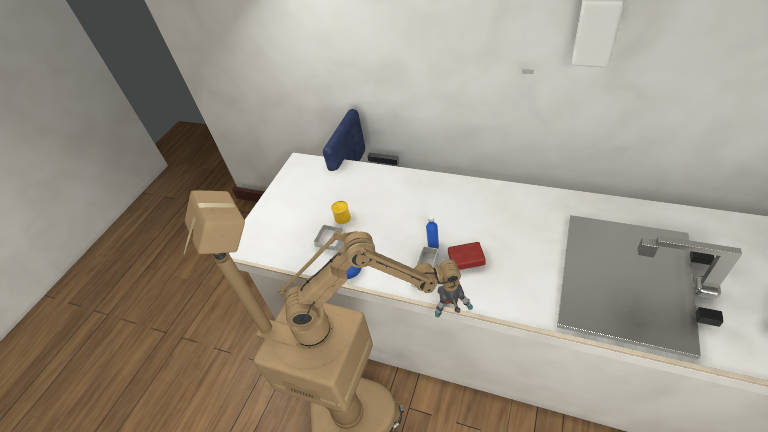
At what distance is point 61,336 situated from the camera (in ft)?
11.073

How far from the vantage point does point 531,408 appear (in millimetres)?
2610

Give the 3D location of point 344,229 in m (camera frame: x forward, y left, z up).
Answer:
(2.481, 0.213, -0.073)

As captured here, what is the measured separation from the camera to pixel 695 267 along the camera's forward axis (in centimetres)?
204.9

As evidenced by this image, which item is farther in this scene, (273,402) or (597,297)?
(273,402)

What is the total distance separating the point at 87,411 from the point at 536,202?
3.059 metres

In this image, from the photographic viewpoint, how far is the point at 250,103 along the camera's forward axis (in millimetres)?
3314

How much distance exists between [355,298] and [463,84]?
52.89 inches

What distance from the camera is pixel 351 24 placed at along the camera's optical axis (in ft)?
8.472

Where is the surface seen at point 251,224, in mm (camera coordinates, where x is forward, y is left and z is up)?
(2600, 749, -48)

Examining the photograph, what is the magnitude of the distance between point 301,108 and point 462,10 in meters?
1.329

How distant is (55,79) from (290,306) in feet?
10.192

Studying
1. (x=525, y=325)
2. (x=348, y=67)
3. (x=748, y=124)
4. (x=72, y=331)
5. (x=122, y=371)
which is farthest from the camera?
(x=72, y=331)

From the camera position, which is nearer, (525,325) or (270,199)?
(525,325)

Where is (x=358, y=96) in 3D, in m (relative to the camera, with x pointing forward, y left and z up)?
(2.937, 0.163, 0.764)

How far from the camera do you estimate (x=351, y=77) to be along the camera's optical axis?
2.847 meters

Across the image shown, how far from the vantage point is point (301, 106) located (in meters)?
3.167

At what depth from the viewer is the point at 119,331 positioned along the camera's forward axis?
333.8 cm

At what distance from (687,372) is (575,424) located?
3.049ft

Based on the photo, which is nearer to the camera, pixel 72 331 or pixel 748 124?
pixel 748 124

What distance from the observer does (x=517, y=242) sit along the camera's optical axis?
2271mm

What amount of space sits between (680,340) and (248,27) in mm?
2792

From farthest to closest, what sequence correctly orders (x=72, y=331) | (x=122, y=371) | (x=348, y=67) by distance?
(x=72, y=331) → (x=122, y=371) → (x=348, y=67)
